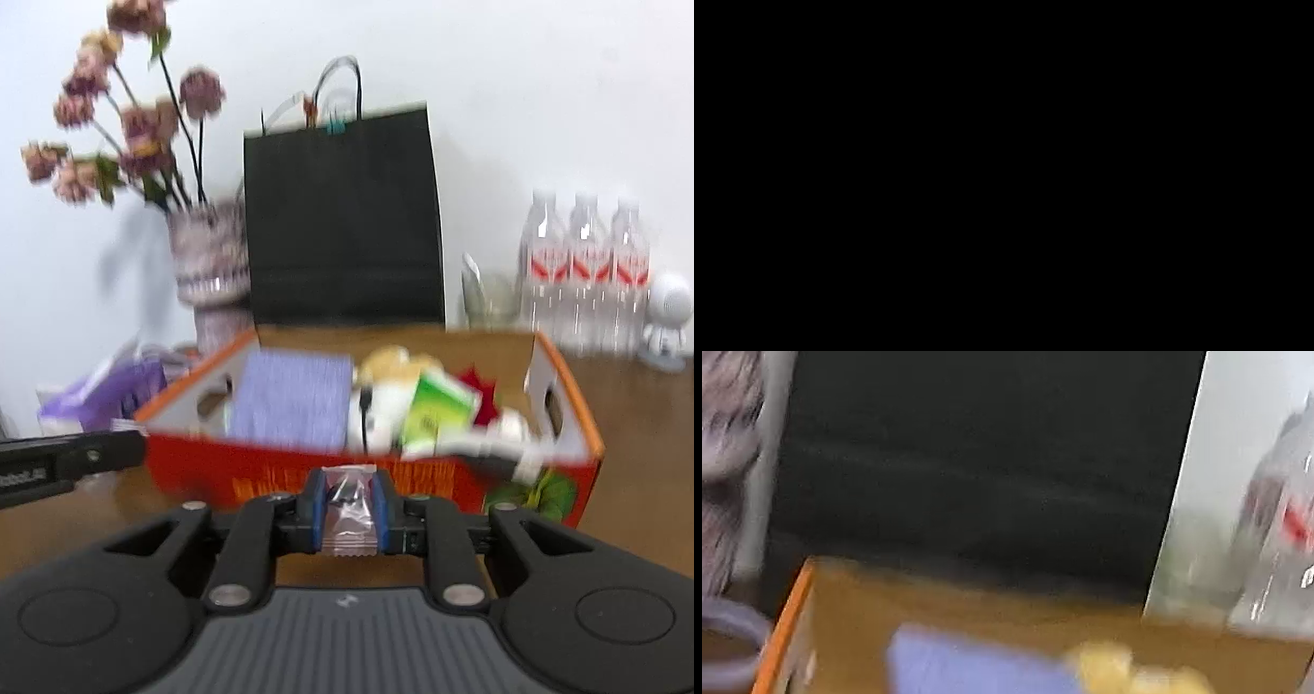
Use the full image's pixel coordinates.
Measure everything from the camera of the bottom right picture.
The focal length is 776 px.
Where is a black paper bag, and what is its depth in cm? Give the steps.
Location: (1000, 401)
Edge pixels: (794, 365), (1185, 449)
Size in the image = √((1185 − 794)² + (449 − 365)²) = 400 px
Actual size ≈ 25.2 cm
Depth = focal length × actual size / size in the image = 776 × 25.2 / 400 = 48.9 cm
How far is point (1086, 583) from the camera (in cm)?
51.6
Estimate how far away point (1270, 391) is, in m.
0.597
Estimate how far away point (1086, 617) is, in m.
0.452
